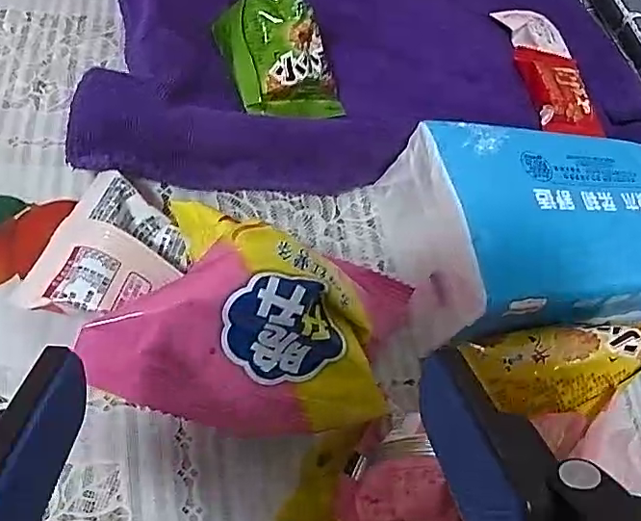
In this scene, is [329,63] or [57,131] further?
[329,63]

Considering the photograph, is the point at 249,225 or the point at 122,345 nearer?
the point at 122,345

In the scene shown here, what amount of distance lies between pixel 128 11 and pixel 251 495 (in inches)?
9.33

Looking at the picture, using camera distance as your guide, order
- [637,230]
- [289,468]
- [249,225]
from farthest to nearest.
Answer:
[637,230]
[289,468]
[249,225]

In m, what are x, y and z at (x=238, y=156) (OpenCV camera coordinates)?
(-0.034, -0.043, 0.243)

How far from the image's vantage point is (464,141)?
0.772ft

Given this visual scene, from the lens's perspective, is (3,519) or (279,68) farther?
(279,68)

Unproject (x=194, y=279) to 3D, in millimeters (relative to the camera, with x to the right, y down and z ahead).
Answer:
(-35, 6, 163)

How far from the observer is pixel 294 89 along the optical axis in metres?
0.263

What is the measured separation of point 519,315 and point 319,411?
86 mm

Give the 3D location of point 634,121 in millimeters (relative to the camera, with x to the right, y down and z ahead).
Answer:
(222, -90, 364)

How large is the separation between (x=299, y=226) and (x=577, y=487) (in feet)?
0.639

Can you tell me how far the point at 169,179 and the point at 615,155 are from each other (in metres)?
0.214

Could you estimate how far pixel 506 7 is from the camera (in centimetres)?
41.6

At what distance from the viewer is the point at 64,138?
24.6cm

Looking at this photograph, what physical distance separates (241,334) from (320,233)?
103 mm

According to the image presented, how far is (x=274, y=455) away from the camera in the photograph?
0.678 feet

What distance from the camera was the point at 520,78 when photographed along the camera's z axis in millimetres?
372

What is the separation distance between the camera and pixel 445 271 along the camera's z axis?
227 mm

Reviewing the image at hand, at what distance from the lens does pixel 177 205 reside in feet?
0.687

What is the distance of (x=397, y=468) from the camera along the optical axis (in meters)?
0.182

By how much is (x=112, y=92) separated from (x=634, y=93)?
0.342 metres

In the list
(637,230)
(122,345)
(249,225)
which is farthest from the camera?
(637,230)
